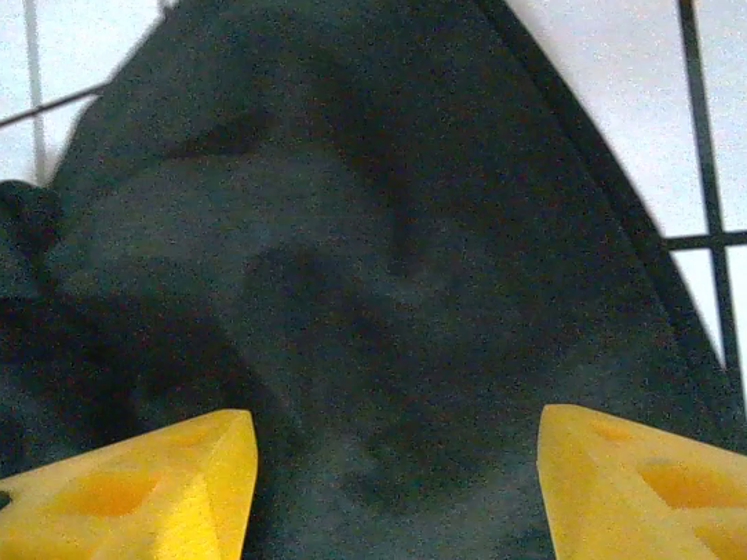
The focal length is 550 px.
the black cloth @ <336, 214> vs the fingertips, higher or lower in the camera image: higher
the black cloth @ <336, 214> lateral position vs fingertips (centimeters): 2 left
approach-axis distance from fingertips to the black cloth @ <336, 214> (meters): 0.11
